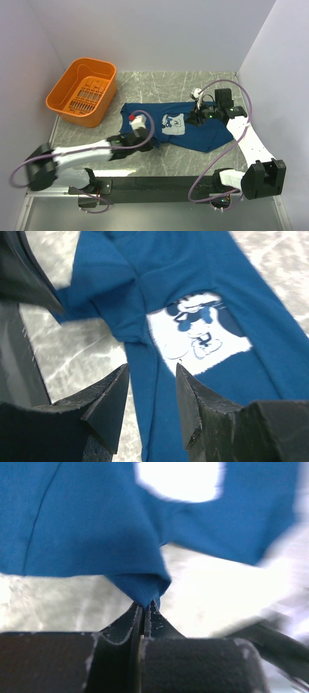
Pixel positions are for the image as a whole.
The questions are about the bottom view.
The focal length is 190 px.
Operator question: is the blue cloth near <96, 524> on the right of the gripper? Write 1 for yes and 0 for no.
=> 0
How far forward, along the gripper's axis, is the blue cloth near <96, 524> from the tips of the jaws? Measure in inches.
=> roughly 3.3 in
